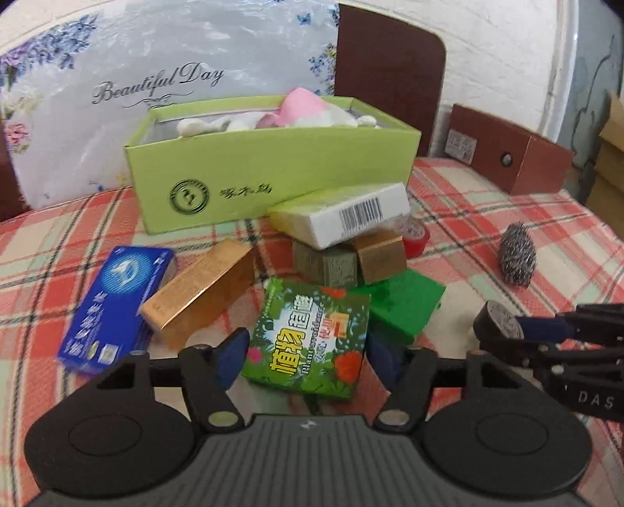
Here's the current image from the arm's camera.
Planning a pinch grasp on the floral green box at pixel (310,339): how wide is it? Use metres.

0.056

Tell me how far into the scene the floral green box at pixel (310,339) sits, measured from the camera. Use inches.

5.5

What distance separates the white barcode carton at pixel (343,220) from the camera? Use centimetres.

15.9

